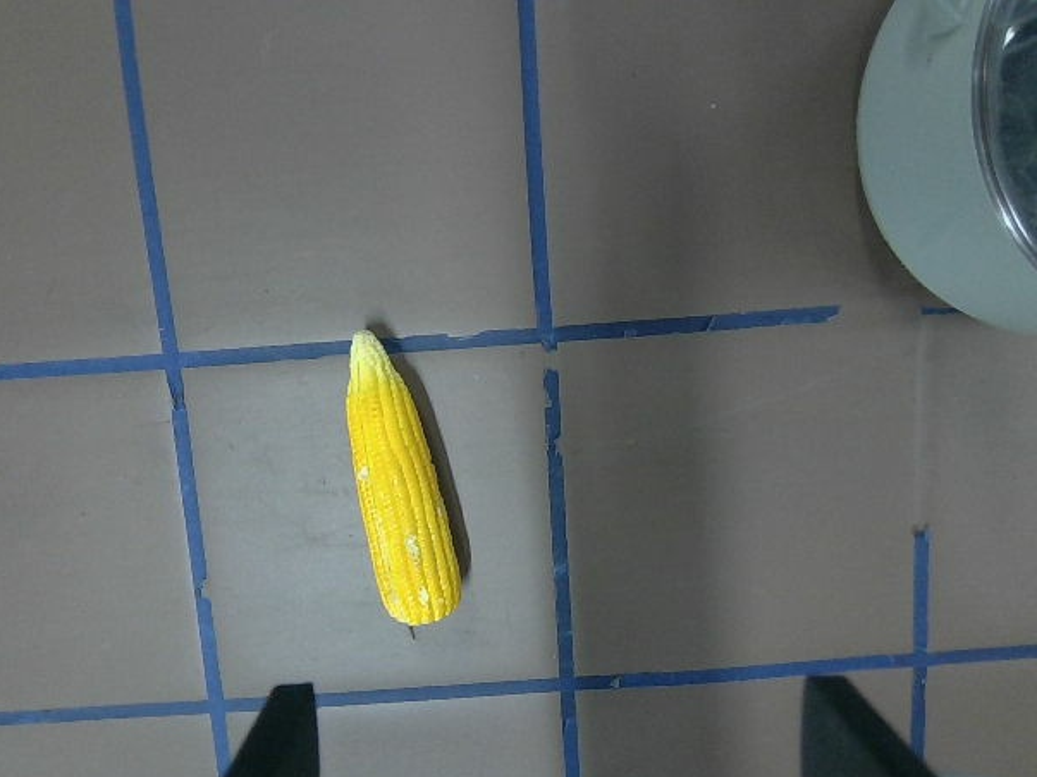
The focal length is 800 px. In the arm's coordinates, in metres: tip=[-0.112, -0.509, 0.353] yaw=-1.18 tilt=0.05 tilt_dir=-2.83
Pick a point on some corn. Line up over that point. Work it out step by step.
Corn: at (404, 514)
Spot straight below the gripper: (513, 415)
Error right in the image: about -0.069 m
Error up in the image: about -0.058 m
Image right, in the arm's axes = (cos(yaw), sin(yaw)) = (cos(-1.18), sin(-1.18)) = (0.381, -0.925)
Image up, in the arm's axes = (-sin(yaw), cos(yaw)) = (0.925, 0.381)
Move = error right * image right + error up * image up = -0.069 * (0.381, -0.925) + (-0.058) * (0.925, 0.381) = (-0.080, 0.042) m
Goal = tip + move = (-0.112, -0.509) + (-0.080, 0.042) = (-0.192, -0.467) m
Length of the move = sqrt((-0.080)^2 + 0.042^2) = 0.090 m
Lined up before the move (within 0.02 m)? 0.090 >= 0.02, so no
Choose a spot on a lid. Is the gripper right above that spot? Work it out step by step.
Lid: at (1005, 88)
Spot straight below the gripper: (513, 415)
Error right in the image: about 0.226 m
Error up in the image: about 0.172 m
Image right, in the arm's axes = (cos(yaw), sin(yaw)) = (cos(-1.18), sin(-1.18)) = (0.381, -0.925)
Image up, in the arm's axes = (-sin(yaw), cos(yaw)) = (0.925, 0.381)
Move = error right * image right + error up * image up = 0.226 * (0.381, -0.925) + 0.172 * (0.925, 0.381) = (0.245, -0.144) m
Goal = tip + move = (-0.112, -0.509) + (0.245, -0.144) = (0.133, -0.653) m
Length of the move = sqrt(0.245^2 + (-0.144)^2) = 0.284 m
Lined up (within 0.02 m)? 0.284 >= 0.02, so no
